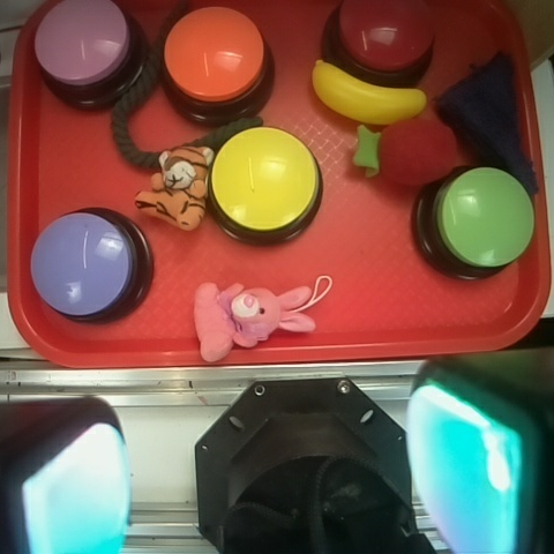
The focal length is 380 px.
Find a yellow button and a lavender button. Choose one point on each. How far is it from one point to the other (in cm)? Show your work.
Yellow button: at (263, 180), depth ≈ 26.0 cm
Lavender button: at (85, 262), depth ≈ 25.8 cm
Difference in the image plane ≈ 13.4 cm
Depth difference = 26.0 − 25.8 = 0.2 cm
Straight-line distance = √(difference in the image plane² + depth difference²) = √(13.4² + 0.2²) = 13.4 cm
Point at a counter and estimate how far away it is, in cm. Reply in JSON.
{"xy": [169, 454], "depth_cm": 28.2}
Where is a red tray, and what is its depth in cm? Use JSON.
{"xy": [94, 346], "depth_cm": 28.4}
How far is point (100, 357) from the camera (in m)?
0.278
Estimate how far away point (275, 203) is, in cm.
26.0
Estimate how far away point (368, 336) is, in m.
0.288
